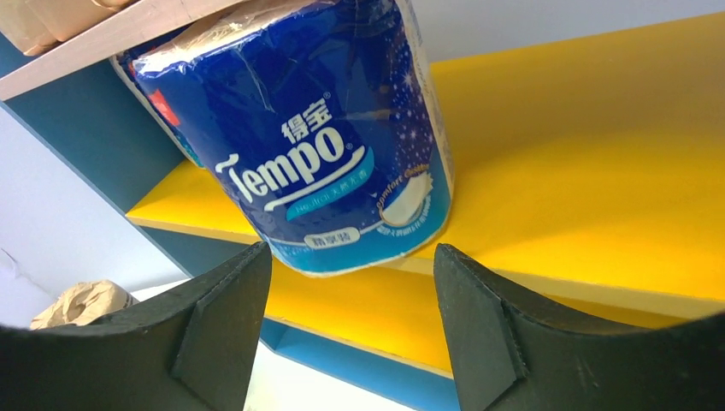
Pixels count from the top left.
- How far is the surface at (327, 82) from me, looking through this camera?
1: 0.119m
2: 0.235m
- 1
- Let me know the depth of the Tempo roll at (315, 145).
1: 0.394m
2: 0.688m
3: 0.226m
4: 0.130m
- 4
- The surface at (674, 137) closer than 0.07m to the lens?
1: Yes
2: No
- 2
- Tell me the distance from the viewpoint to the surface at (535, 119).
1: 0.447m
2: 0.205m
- 2
